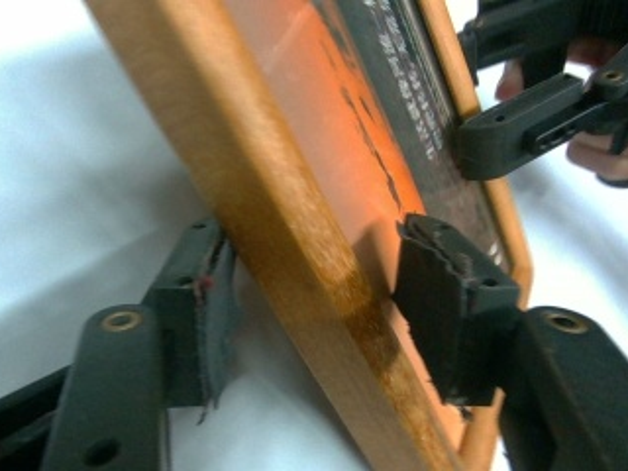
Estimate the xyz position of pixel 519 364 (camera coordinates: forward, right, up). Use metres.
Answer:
(0.072, 0.033, -0.021)

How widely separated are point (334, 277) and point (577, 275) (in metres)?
0.23

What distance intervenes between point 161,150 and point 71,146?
0.093ft

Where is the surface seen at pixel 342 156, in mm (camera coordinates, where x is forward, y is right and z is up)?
(107, 7, 20)

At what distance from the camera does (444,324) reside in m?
0.08

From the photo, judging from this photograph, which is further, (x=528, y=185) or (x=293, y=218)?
(x=528, y=185)

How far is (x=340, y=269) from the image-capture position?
0.08 m

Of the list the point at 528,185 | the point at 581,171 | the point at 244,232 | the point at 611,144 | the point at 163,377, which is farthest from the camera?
the point at 581,171

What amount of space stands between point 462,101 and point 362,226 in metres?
0.10

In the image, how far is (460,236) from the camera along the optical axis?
0.294 ft

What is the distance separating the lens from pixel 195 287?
2.70 inches

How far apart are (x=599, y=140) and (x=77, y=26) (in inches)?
9.11

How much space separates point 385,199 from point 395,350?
0.05m

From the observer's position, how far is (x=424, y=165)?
0.520ft

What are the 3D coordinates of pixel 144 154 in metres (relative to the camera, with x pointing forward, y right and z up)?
(0.136, -0.056, 0.027)

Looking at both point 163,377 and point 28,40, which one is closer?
point 163,377

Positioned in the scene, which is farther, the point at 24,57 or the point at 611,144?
the point at 611,144

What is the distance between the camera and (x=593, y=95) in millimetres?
153

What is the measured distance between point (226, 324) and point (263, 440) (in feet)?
0.16

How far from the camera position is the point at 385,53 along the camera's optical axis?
0.14 meters

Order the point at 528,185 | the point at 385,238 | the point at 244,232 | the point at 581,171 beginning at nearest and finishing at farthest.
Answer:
the point at 244,232, the point at 385,238, the point at 528,185, the point at 581,171

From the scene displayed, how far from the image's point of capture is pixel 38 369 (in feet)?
0.31

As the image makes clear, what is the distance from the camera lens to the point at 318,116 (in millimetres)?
102
